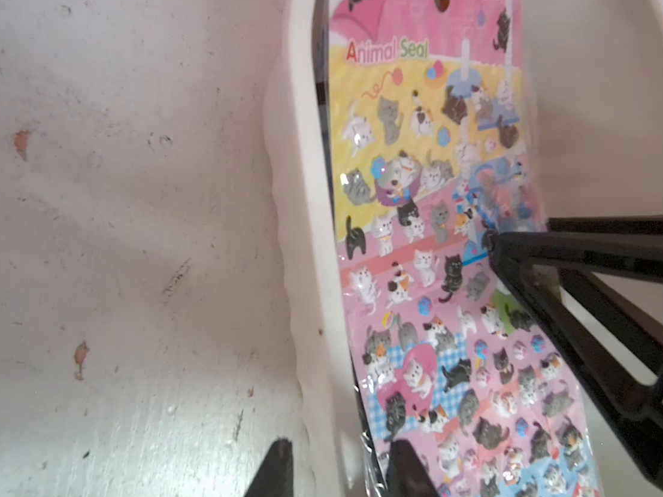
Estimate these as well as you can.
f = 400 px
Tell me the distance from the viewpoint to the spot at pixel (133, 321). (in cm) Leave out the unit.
13.3

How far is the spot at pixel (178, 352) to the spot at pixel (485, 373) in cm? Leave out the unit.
11.3

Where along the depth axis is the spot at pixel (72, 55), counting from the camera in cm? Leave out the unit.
12.5

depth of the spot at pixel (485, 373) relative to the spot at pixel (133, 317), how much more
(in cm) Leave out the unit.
2.2

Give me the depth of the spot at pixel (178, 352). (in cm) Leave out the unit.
13.9

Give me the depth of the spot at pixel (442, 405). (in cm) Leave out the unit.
14.6

